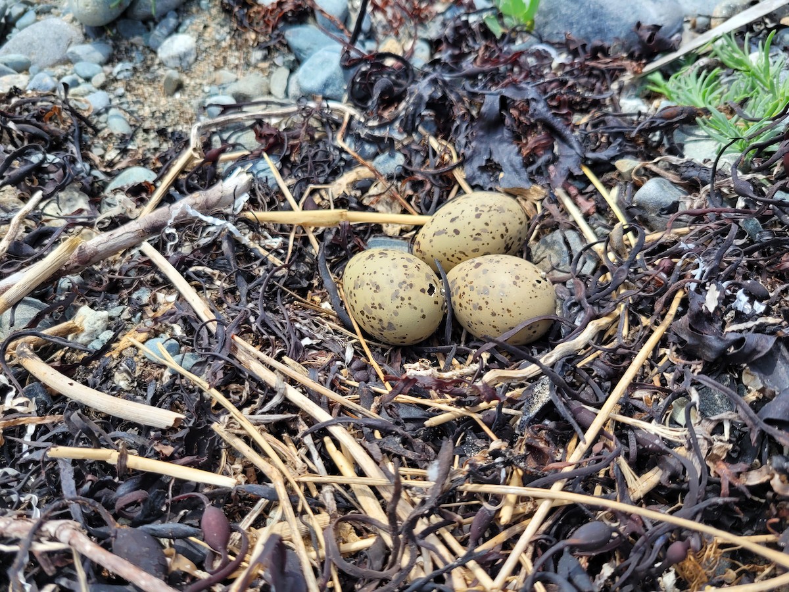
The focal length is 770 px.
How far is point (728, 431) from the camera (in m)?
0.361
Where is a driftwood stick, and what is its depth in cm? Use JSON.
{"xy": [143, 465], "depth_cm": 35.6}
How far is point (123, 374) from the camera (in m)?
0.414
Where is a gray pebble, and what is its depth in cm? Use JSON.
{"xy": [561, 252], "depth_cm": 46.5}
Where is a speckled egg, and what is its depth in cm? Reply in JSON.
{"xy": [472, 229], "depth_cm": 44.4}
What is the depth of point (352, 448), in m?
0.365
